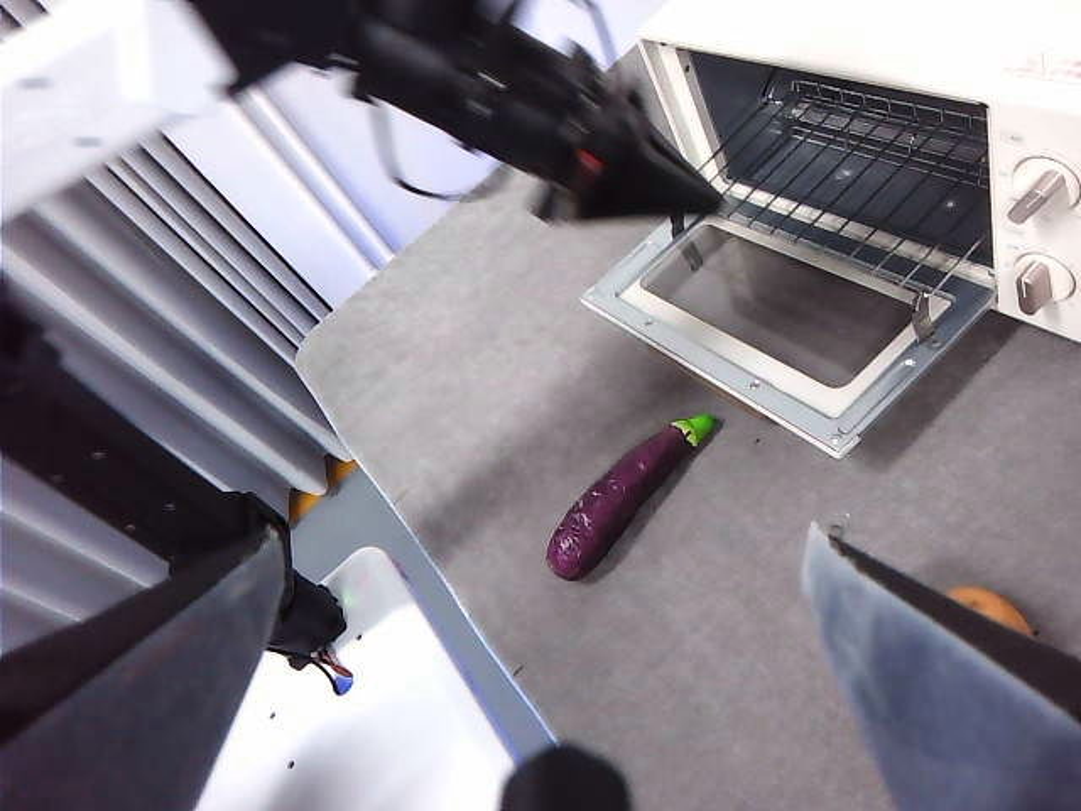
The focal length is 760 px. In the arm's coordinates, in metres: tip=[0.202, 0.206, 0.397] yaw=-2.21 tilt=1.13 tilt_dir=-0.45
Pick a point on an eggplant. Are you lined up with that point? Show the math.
Eggplant: pixel (622, 494)
Going straight down, the gripper lands: below the image
Gap right in the image ≈ -0.078 m
Gap up in the image ≈ 0.252 m
Image right, in the arm's axes = (cos(yaw), sin(yaw)) = (cos(-2.21), sin(-2.21)) = (-0.597, -0.803)
Image up, in the arm's axes = (-sin(yaw), cos(yaw)) = (0.803, -0.597)
Move = gap right × image right + gap up × image up = -0.078 × (-0.597, -0.803) + 0.252 × (0.803, -0.597) = (0.249, -0.088) m
Target = tip + move = (0.202, 0.206) + (0.249, -0.088) = (0.451, 0.118) m
Length of the move = √(0.249² + (-0.088)²) = 0.264 m
Lined up (within 0.02 m)? 0.264 ≥ 0.02, so no
